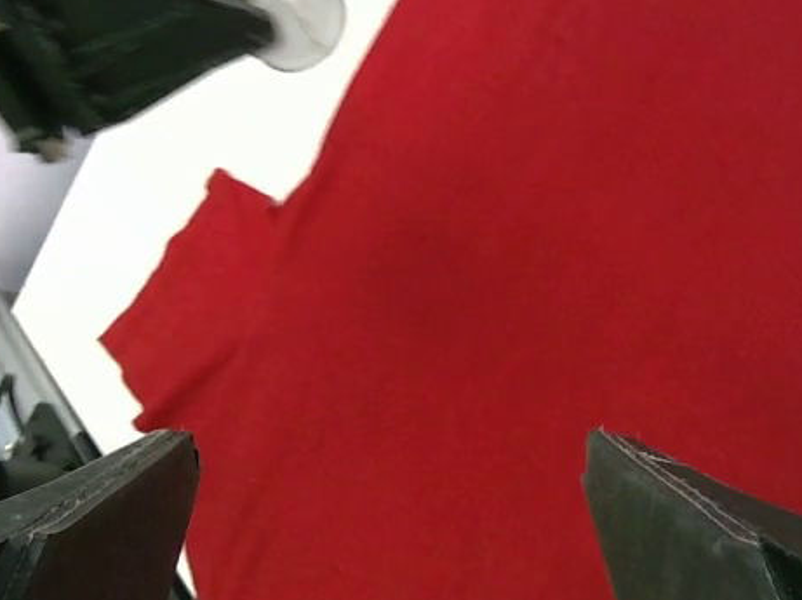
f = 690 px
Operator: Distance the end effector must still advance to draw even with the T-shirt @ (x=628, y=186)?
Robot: 0.195 meters.
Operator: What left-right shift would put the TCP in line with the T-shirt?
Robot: Right 0.122 meters.
